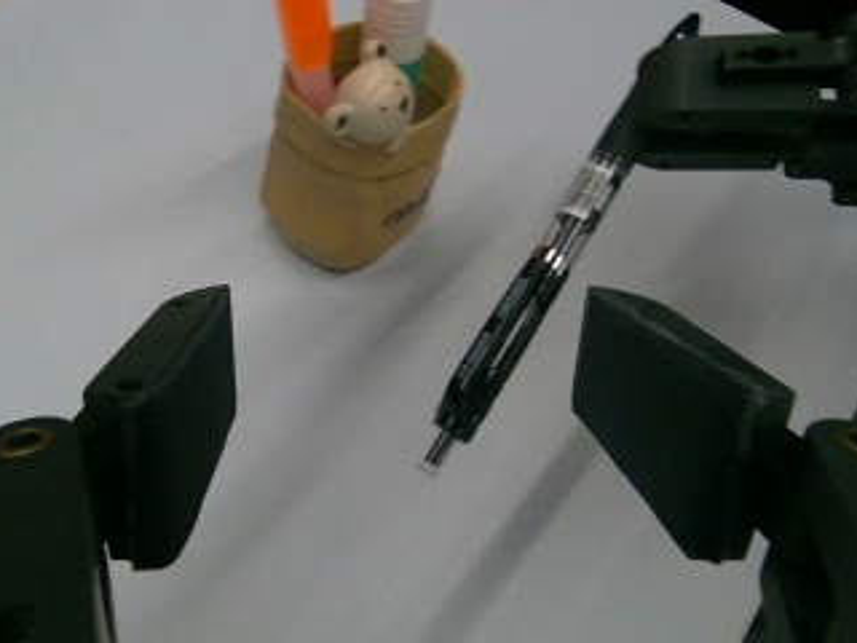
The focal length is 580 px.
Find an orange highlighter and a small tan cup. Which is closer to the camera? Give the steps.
Orange highlighter: pixel (314, 33), depth ≈ 19.5 cm
Small tan cup: pixel (344, 196), depth ≈ 23.2 cm
Comparison: 19.5 < 23.2
Closer: orange highlighter
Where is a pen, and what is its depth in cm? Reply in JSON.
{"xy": [510, 328], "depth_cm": 14.4}
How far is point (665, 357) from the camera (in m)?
0.084
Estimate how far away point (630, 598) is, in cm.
21.5
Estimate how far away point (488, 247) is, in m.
0.293
